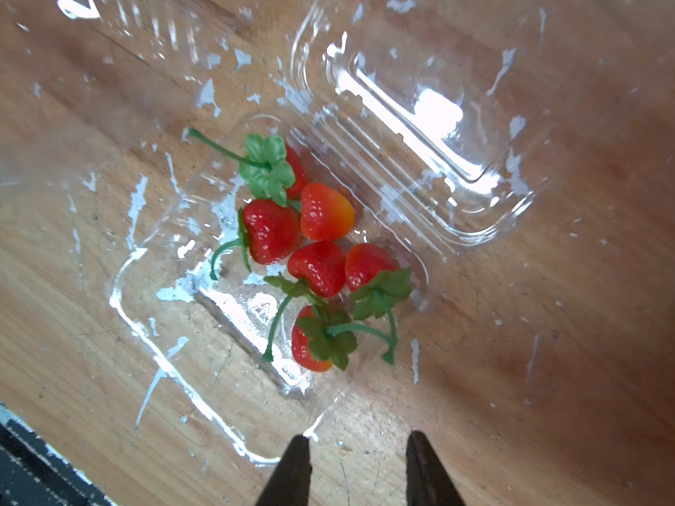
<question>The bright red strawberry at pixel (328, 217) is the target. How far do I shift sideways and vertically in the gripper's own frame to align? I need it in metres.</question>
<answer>Left by 0.015 m; up by 0.042 m.</answer>
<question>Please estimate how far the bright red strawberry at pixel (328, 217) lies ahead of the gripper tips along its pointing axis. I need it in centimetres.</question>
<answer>Roughly 6.9 cm.</answer>
